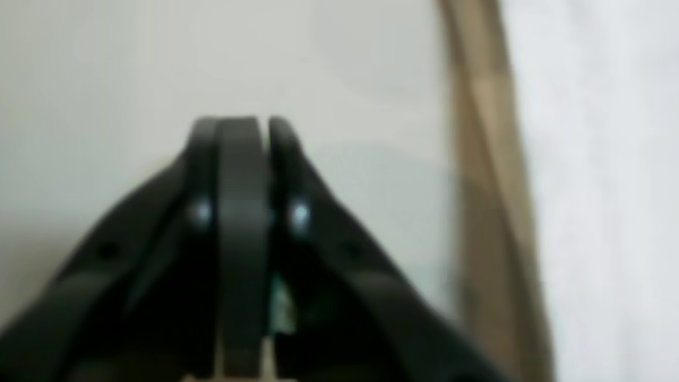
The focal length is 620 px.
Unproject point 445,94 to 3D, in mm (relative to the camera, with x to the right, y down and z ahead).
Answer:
(21, -20, 134)

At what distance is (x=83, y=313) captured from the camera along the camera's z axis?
7.0 centimetres

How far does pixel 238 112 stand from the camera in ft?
0.504

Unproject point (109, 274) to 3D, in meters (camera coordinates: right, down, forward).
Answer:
(-0.030, 0.011, 0.077)

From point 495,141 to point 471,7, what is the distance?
0.028 meters

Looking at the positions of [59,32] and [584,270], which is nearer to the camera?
[584,270]

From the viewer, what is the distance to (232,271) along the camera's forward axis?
0.094m

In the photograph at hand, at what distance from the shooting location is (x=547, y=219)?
0.420 ft

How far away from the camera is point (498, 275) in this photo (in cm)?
13.8

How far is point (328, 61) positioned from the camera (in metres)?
0.143

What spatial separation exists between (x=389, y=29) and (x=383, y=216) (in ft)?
0.136

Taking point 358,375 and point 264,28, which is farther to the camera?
point 264,28

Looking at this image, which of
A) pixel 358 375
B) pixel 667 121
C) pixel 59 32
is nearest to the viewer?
pixel 358 375

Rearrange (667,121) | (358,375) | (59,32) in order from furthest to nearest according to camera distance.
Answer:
(59,32), (667,121), (358,375)

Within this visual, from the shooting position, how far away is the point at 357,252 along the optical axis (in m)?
0.089

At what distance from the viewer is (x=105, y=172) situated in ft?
0.585

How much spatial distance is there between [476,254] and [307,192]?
55 mm

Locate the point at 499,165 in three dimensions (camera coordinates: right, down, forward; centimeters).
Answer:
(3.2, -0.5, 13.3)

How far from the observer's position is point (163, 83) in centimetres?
16.3

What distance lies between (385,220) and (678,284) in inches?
2.22

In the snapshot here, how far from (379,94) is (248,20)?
0.038 meters

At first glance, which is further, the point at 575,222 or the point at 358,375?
the point at 575,222

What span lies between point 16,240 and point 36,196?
0.020 m
